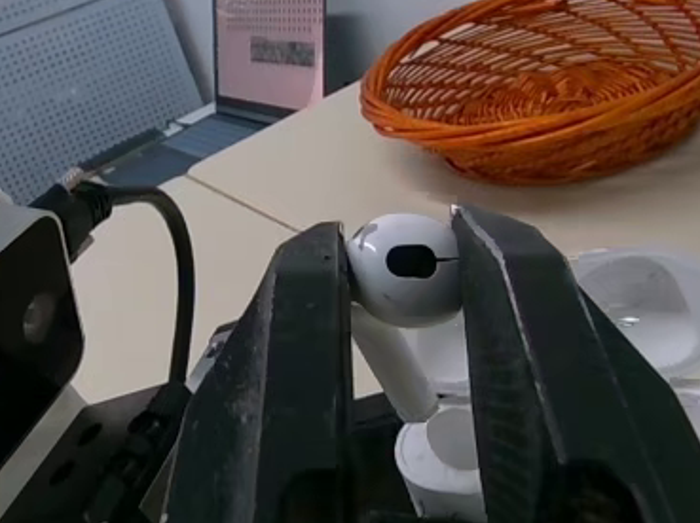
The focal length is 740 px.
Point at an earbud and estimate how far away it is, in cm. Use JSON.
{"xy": [401, 254], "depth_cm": 9.7}
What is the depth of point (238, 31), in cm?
117.5
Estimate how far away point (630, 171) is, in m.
0.512
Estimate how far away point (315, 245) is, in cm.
8.9
